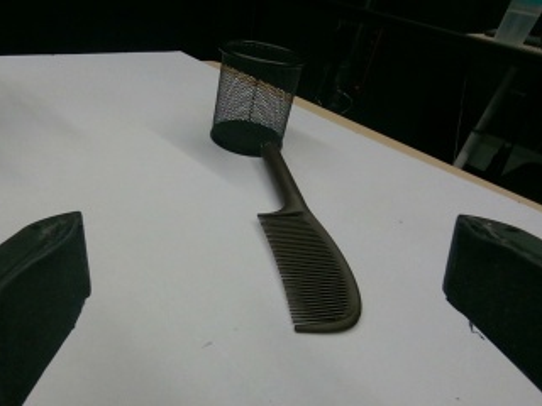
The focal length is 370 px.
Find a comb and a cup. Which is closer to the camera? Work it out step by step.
Comb: pixel (309, 254), depth ≈ 26.0 cm
Cup: pixel (254, 97), depth ≈ 35.7 cm
Comparison: 26.0 < 35.7
Answer: comb
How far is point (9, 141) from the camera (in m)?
0.334
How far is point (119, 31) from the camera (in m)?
0.659
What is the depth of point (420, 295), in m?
0.255
